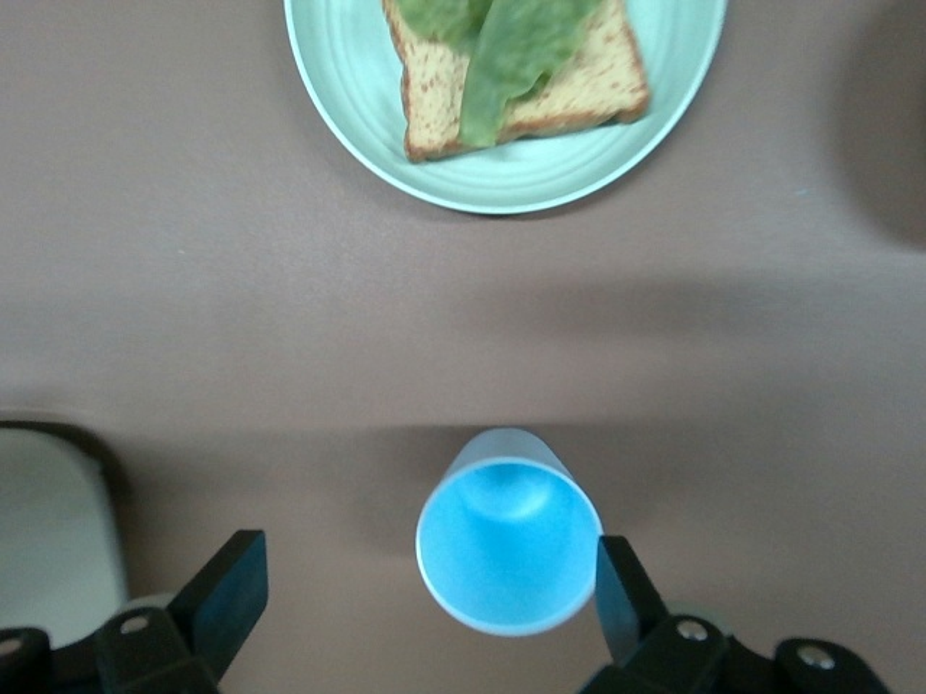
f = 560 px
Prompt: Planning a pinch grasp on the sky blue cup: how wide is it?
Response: 3.1 in.

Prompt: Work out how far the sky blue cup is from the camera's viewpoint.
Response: 12.1 in.

